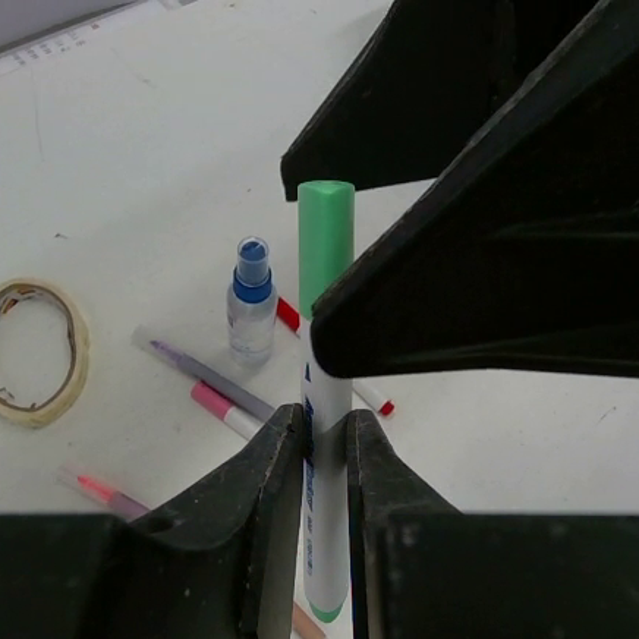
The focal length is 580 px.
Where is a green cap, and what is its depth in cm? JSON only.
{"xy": [324, 201], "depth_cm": 11.8}
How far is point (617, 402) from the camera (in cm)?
46.0
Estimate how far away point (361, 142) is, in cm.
15.7
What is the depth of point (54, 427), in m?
0.38
